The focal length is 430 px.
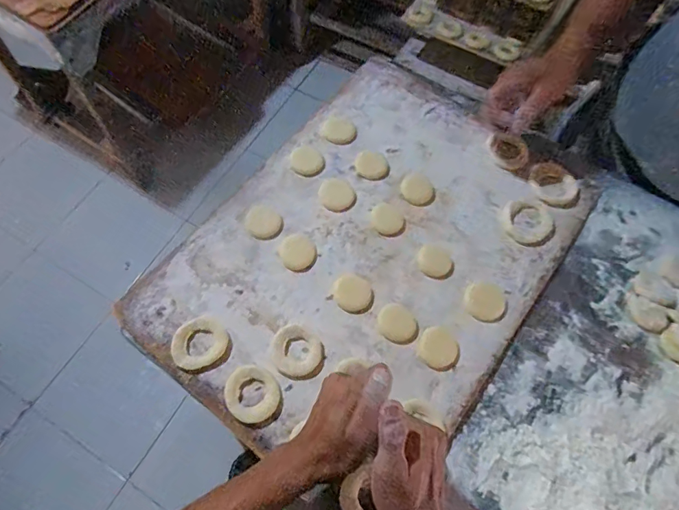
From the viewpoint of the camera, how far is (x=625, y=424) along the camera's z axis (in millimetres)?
540

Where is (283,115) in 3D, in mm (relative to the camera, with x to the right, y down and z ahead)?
(-88, -218, 659)

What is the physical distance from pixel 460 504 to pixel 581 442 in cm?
16.1

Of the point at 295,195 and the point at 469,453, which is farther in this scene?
the point at 295,195

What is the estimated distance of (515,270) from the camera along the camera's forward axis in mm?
602

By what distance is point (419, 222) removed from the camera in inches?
24.23

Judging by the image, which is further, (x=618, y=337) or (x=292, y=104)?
(x=292, y=104)

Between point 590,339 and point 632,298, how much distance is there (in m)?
0.090

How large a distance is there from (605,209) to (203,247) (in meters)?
0.590

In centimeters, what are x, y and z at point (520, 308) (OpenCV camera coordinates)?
(23.4, 7.0, 58.3)

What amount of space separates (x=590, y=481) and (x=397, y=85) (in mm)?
605

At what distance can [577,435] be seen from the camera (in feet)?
1.722

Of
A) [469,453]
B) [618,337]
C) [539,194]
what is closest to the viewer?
[469,453]

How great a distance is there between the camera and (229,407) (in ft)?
1.599

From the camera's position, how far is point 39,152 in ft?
1.456

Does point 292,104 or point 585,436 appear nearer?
point 585,436

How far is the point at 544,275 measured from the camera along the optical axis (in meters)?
0.607

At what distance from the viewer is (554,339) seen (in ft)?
1.896

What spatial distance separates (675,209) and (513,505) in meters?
0.506

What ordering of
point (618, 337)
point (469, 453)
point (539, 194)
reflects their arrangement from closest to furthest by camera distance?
point (469, 453) < point (618, 337) < point (539, 194)

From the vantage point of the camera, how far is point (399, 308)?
0.560 meters

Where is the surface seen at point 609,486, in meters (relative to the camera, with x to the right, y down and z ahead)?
(0.287, 0.248, 0.485)

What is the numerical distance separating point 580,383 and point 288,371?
1.189ft
